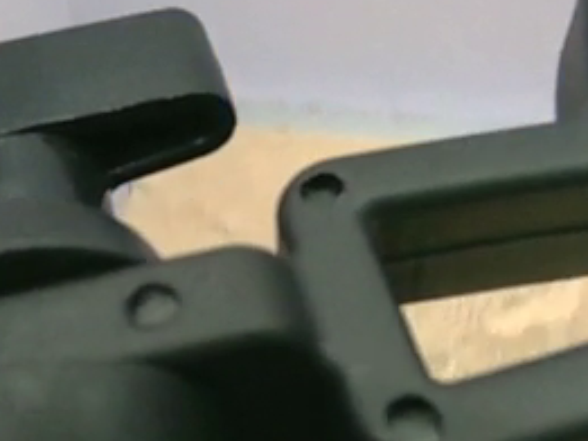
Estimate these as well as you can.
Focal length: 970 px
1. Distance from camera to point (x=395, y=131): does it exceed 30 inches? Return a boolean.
False
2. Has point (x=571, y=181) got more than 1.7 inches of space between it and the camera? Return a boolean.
True
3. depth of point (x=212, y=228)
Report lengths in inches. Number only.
20
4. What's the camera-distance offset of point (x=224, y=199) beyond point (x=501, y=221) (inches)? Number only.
17
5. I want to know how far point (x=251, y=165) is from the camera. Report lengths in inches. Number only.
22
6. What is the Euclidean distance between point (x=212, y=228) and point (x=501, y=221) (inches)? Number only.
17
